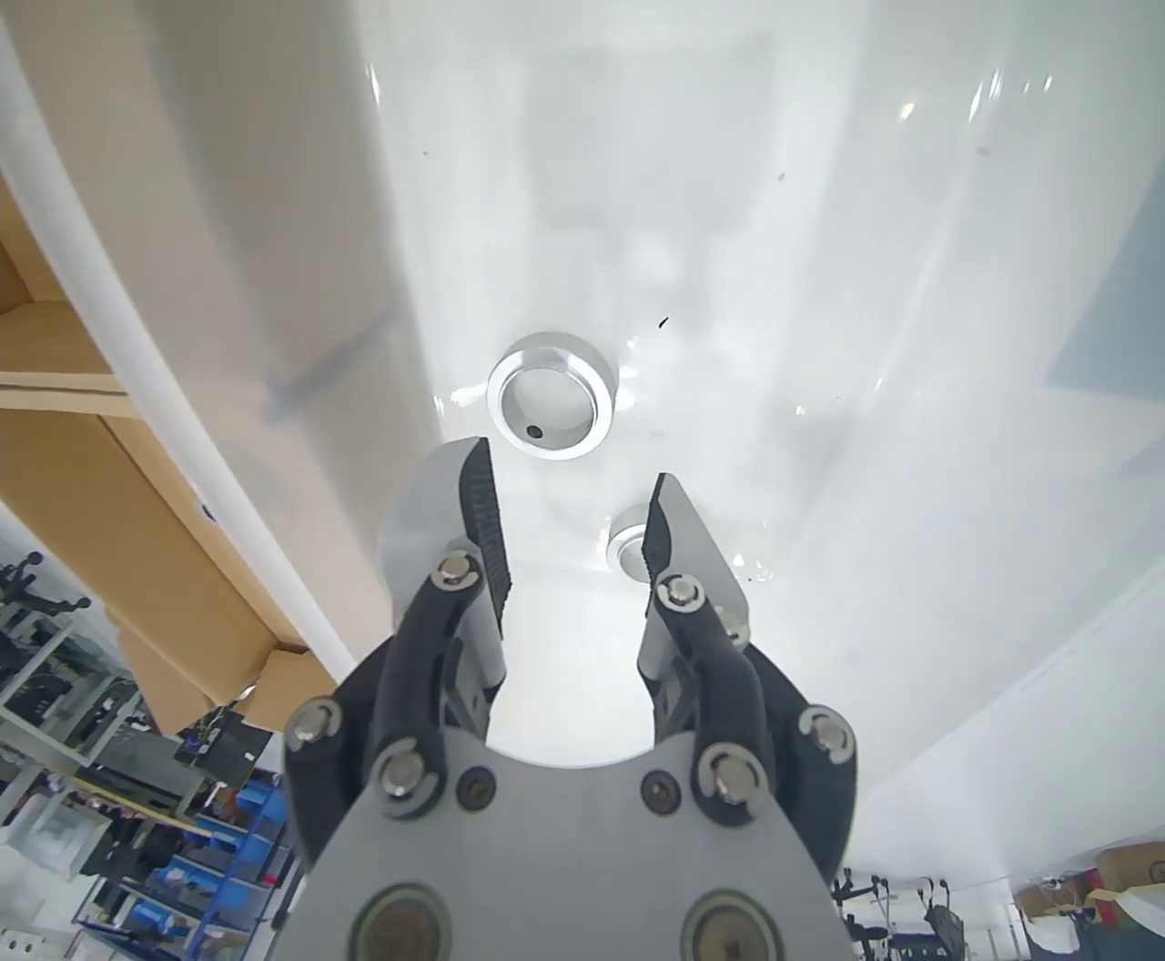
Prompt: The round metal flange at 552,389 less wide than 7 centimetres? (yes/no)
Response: Yes

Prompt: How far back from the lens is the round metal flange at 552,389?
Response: 17.4 centimetres

